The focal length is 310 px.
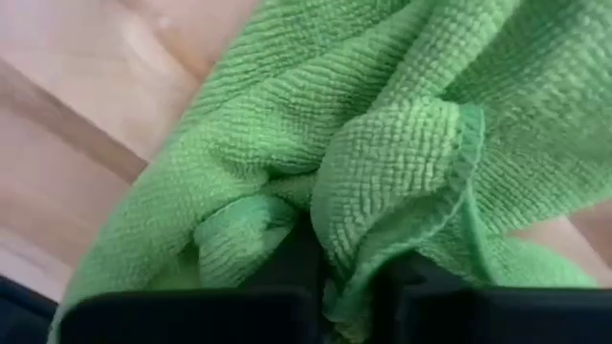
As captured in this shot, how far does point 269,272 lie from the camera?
0.212 ft

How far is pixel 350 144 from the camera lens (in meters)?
0.079

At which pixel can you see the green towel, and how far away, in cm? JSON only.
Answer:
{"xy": [349, 244], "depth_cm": 7.9}

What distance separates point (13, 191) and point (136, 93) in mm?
56

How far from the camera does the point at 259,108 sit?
87mm

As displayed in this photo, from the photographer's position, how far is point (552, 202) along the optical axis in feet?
0.294

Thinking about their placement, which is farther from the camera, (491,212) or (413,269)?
(491,212)

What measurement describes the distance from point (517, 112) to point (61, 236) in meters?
0.148

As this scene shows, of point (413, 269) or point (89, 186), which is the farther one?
point (89, 186)

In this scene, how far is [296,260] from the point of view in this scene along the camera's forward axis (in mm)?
70

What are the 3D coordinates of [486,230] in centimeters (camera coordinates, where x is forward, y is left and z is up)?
(9.7, -5.5, -1.9)

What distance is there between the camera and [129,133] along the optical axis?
0.091 m

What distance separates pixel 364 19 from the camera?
84mm

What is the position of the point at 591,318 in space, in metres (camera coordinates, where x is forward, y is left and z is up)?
(0.035, -0.032, -0.017)

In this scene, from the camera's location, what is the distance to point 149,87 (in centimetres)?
8.6

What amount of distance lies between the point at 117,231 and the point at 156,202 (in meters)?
0.015
